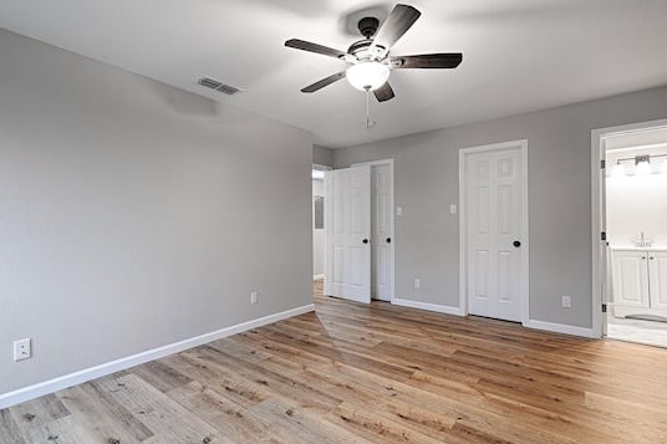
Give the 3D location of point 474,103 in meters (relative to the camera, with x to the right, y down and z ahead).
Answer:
(1.49, -1.26, 3.65)

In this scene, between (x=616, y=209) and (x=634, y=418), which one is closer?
(x=634, y=418)

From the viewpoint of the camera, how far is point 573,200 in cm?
376

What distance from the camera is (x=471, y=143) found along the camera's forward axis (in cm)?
438

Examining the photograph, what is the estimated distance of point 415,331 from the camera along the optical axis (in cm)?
374

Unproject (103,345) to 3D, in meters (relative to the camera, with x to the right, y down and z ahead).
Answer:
(-1.85, 0.99, 2.47)

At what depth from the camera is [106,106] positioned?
8.31ft

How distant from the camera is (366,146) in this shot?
531 cm

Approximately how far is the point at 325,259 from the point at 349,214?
889mm

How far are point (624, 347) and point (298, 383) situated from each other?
3.22m

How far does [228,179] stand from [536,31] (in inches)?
113

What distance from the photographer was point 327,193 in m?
5.61

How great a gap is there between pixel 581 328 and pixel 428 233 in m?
1.94

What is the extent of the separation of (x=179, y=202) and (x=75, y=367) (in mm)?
1555

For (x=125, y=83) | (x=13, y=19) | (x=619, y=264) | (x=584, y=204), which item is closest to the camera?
(x=13, y=19)

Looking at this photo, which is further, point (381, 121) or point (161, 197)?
point (381, 121)

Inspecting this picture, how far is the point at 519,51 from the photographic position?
2.56 meters

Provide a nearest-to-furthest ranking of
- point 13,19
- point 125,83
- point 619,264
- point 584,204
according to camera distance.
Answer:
point 13,19, point 125,83, point 584,204, point 619,264

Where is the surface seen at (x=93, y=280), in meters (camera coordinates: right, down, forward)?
(-1.89, 0.46, 2.42)

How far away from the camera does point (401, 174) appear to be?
4937 mm

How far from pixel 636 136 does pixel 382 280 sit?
3.78 meters

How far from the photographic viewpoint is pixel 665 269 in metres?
4.36

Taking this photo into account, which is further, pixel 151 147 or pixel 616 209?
pixel 616 209
